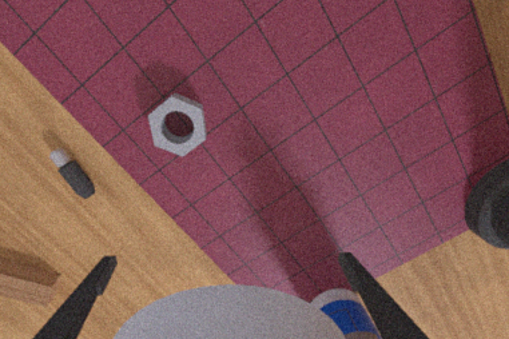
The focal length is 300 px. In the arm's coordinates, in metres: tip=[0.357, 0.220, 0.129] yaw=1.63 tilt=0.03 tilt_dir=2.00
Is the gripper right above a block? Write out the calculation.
Block: at (16, 280)
Spot straight below the gripper: (222, 163)
Error right in the image ≈ -0.192 m
Error up in the image ≈ -0.103 m
Image right, in the arm's axes = (cos(yaw), sin(yaw)) = (cos(1.63), sin(1.63)) = (-0.059, 0.998)
Image up, in the arm's axes = (-sin(yaw), cos(yaw)) = (-0.998, -0.059)
Move = error right × image right + error up × image up = -0.192 × (-0.059, 0.998) + (-0.103) × (-0.998, -0.059) = (0.114, -0.186) m
Goal = tip + move = (0.357, 0.220) + (0.114, -0.186) = (0.471, 0.034) m
Distance to move = √(0.114² + (-0.186)²) = 0.218 m
Lined up (within 0.02 m)? 0.218 ≥ 0.02, so no
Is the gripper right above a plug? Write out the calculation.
Plug: at (72, 174)
Spot straight below the gripper: (222, 163)
Error right in the image ≈ -0.120 m
Error up in the image ≈ 0.000 m
Image right, in the arm's axes = (cos(yaw), sin(yaw)) = (cos(1.63), sin(1.63)) = (-0.059, 0.998)
Image up, in the arm's axes = (-sin(yaw), cos(yaw)) = (-0.998, -0.059)
Move = error right × image right + error up × image up = -0.120 × (-0.059, 0.998) + 0.000 × (-0.998, -0.059) = (0.007, -0.120) m
Goal = tip + move = (0.357, 0.220) + (0.007, -0.120) = (0.364, 0.100) m
Distance to move = √(0.007² + (-0.120)²) = 0.120 m
Lined up (within 0.02 m)? 0.120 ≥ 0.02, so no
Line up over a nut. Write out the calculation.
Nut: at (167, 136)
Spot straight below the gripper: (222, 163)
Error right in the image ≈ -0.042 m
Error up in the image ≈ 0.029 m
Image right, in the arm's axes = (cos(yaw), sin(yaw)) = (cos(1.63), sin(1.63)) = (-0.059, 0.998)
Image up, in the arm's axes = (-sin(yaw), cos(yaw)) = (-0.998, -0.059)
Move = error right × image right + error up × image up = -0.042 × (-0.059, 0.998) + 0.029 × (-0.998, -0.059) = (-0.026, -0.044) m
Goal = tip + move = (0.357, 0.220) + (-0.026, -0.044) = (0.331, 0.176) m
Distance to move = √((-0.026)² + (-0.044)²) = 0.051 m
Lined up before the move (within 0.02 m)? 0.051 ≥ 0.02, so no
